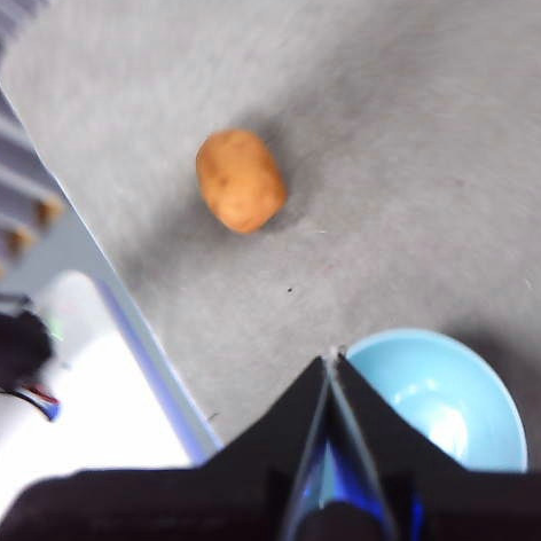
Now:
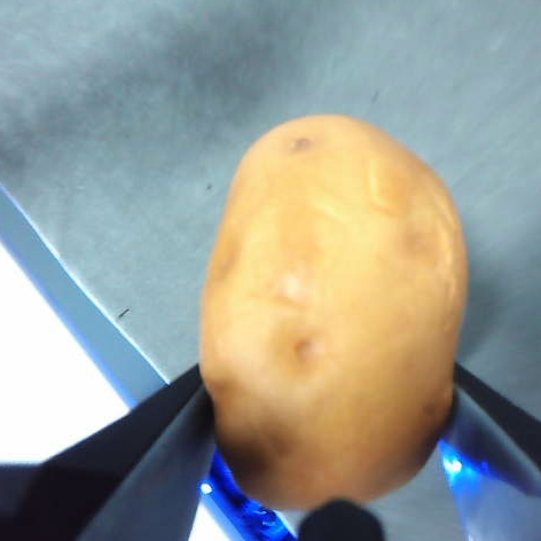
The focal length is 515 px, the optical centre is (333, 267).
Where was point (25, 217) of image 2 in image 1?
[141, 316]
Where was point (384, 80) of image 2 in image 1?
[468, 167]
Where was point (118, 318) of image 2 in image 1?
[209, 419]
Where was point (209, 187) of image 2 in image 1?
[290, 289]
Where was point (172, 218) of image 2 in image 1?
[256, 321]
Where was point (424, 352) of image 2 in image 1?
moved
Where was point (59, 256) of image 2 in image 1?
[166, 355]
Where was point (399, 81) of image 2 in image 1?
[484, 167]
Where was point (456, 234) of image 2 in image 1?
moved
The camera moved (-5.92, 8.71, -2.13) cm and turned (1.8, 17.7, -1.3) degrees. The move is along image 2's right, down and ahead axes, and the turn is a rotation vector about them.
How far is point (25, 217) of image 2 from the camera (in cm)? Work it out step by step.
In image 1: (141, 316)
Lens distortion: small
Without the rotation = (141, 316) rotated by (-1.8, -17.7, 1.3) degrees = (-74, 336)
Disparity in y = 336 − 217 = 119 px
Pixels from centre = 336 − 267 = 69 px
Depth = (focal length × move down − pixels from centre × move ahead) ÷ disparity = (515 × 8.71 − 69 × (-2.13)) ÷ 119 = (4485.65 − (-146.97)) ÷ 119 = 4632.62 ÷ 119 = 38.9 cm
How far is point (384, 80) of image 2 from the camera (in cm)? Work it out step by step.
In image 1: (468, 167)
Lens distortion: small
Without the rotation = (468, 167) rotated by (-1.8, -17.7, 1.3) degrees = (308, 188)
Disparity in y = 188 − 80 = 108 px
Pixels from centre = 188 − 267 = -79 px
Depth = (focal length × move down − pixels from centre × move ahead) ÷ disparity = (515 × 8.71 − (-79) × (-2.13)) ÷ 108 = (4485.65 − 168.27) ÷ 108 = 4317.38 ÷ 108 = 40.0 cm
